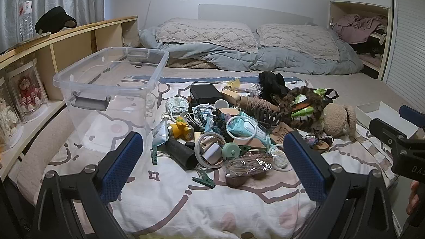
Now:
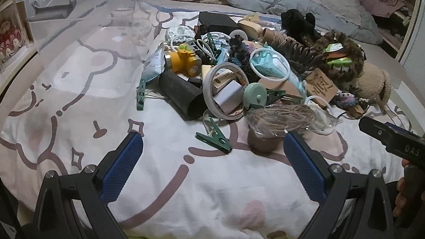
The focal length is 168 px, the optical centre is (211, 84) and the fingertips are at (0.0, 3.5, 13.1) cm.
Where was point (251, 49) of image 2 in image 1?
[227, 118]
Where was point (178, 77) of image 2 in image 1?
[178, 142]
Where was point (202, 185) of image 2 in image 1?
[196, 205]
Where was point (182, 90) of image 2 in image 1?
[182, 152]
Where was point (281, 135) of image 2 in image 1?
[244, 174]
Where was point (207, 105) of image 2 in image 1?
[197, 160]
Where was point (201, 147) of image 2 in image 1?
[196, 185]
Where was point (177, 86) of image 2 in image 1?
[178, 149]
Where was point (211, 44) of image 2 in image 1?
[199, 115]
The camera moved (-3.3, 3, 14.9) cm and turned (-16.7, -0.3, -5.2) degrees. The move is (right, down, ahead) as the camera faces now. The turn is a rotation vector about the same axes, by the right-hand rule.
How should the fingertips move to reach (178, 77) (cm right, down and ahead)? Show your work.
In image 1: (178, 142)
Lens distortion: too large to triangulate
Estimated depth ≈ 27.7 cm
Right of the camera ≈ -5.6 cm
Down from the camera ≈ -1.3 cm
From the fingertips = (right, down, depth) - fingertips = (-5.6, -1.3, 27.7) - (0.0, 3.5, 13.1) = (-5.6, -4.8, 14.6) cm
Between the fingers? no
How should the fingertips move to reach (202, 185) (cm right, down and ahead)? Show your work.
In image 1: (196, 205)
Lens distortion: too large to triangulate
Estimated depth ≈ 16.4 cm
Right of the camera ≈ -1.0 cm
Down from the camera ≈ 11.4 cm
From the fingertips = (right, down, depth) - fingertips = (-1.0, 11.4, 16.4) - (0.0, 3.5, 13.1) = (-1.0, 7.9, 3.3) cm
Between the fingers? no
